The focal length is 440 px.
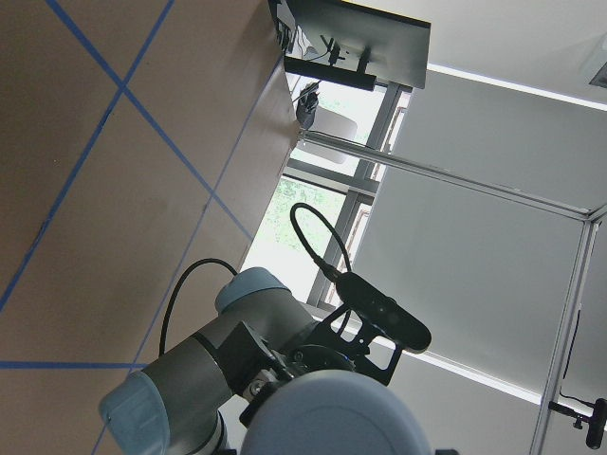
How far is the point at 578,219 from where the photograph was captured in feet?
4.028

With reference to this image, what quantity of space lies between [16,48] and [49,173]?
0.151 meters

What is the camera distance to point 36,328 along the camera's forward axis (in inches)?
23.84

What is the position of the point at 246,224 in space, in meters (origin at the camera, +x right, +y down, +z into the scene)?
(-0.164, -0.015, 1.260)

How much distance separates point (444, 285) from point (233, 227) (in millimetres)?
1561

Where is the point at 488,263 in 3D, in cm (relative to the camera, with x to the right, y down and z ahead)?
(99.5, 18.6, 236.4)

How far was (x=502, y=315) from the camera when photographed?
229.8 cm

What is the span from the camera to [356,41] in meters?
1.042

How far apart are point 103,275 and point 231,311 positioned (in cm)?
33.8

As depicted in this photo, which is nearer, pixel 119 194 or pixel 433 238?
pixel 119 194

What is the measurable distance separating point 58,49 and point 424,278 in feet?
7.142

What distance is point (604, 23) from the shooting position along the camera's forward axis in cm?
198.8

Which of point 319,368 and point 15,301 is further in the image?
point 15,301

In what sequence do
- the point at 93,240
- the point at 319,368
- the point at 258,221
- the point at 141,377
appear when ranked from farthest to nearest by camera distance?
the point at 258,221 > the point at 93,240 > the point at 141,377 > the point at 319,368

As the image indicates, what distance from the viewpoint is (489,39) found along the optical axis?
234.2cm

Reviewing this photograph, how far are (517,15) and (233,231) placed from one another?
1.857 m

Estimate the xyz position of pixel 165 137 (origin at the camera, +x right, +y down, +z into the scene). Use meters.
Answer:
(-0.234, -0.155, 0.747)

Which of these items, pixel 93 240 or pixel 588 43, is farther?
pixel 588 43

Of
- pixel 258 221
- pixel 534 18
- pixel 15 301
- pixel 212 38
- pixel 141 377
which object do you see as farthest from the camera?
pixel 534 18

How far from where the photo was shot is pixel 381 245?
2478 mm

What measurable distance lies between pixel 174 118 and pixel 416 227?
1.927m

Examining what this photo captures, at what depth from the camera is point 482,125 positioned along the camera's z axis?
2622 mm

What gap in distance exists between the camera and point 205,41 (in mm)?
762
